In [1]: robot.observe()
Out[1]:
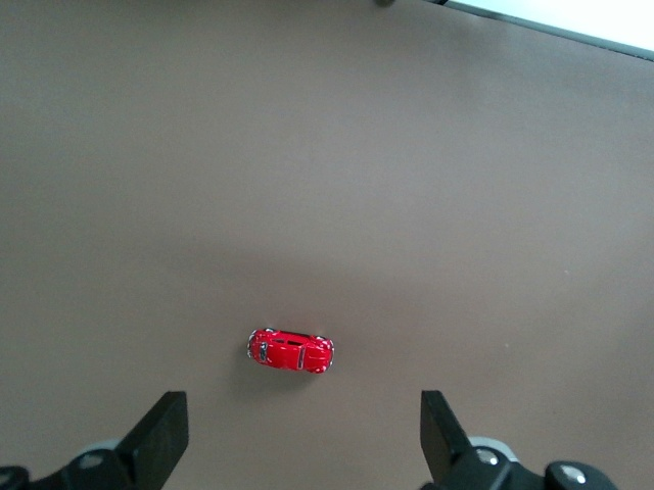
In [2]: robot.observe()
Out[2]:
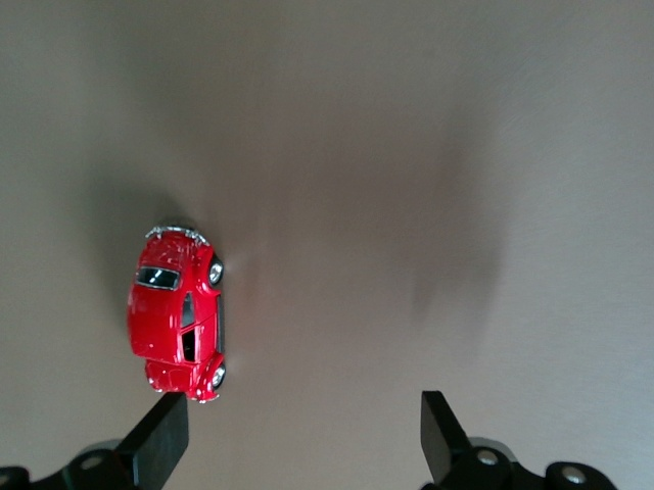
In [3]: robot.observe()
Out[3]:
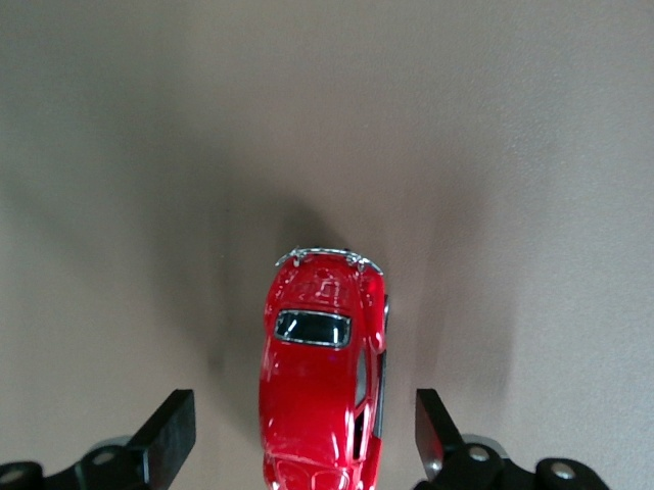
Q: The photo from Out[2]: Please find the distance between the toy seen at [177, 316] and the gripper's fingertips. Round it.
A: I estimate 9 cm.
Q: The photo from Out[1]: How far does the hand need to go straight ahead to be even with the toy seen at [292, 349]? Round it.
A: It's 33 cm.
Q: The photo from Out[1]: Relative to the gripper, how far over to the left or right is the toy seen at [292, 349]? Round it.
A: I'd say 4 cm to the left.
